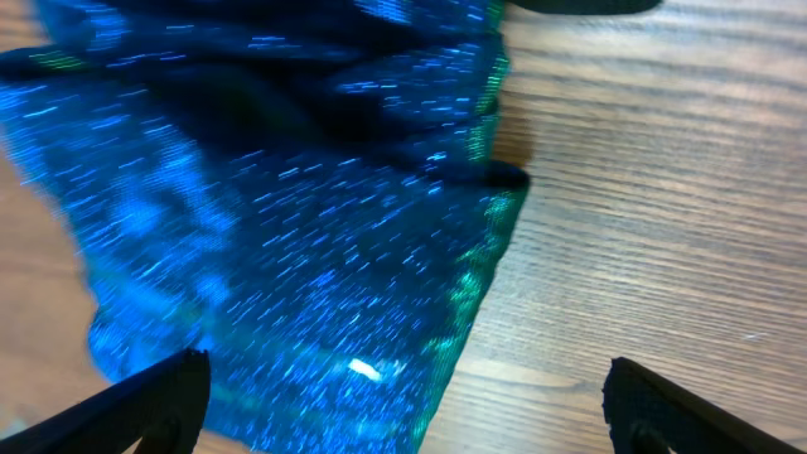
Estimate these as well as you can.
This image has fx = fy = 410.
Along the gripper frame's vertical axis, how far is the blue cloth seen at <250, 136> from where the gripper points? up by 0.043m
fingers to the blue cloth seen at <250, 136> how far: 0.082m
